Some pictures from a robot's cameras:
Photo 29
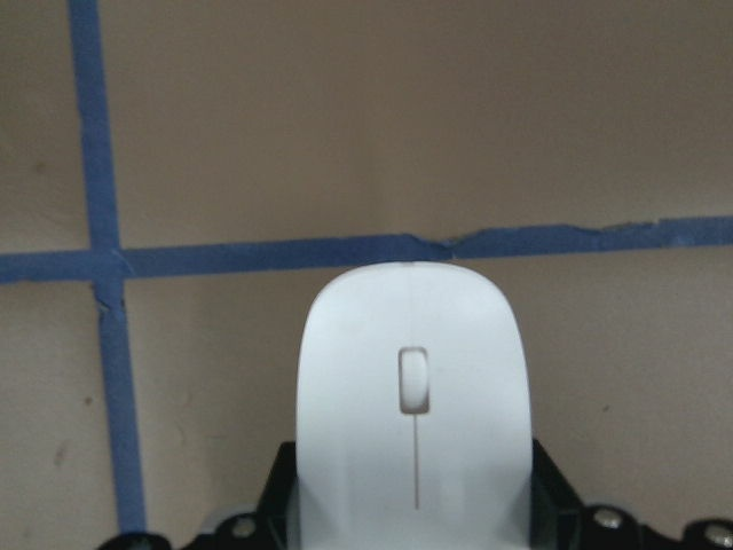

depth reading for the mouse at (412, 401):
4.9 in
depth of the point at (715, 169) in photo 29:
7.1 in
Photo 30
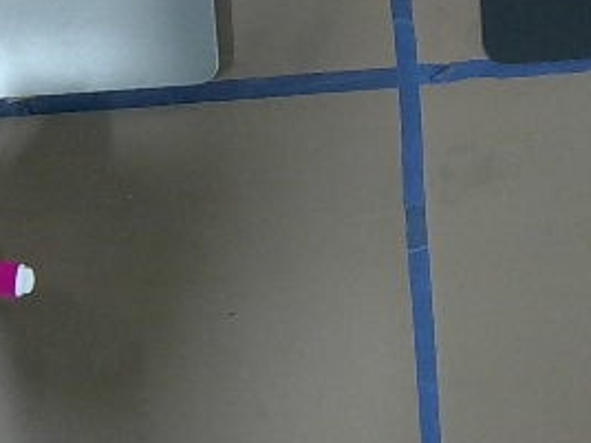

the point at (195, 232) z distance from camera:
19.4 in
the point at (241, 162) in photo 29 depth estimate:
7.0 in
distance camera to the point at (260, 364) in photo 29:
7.1 in
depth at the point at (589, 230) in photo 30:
19.1 in
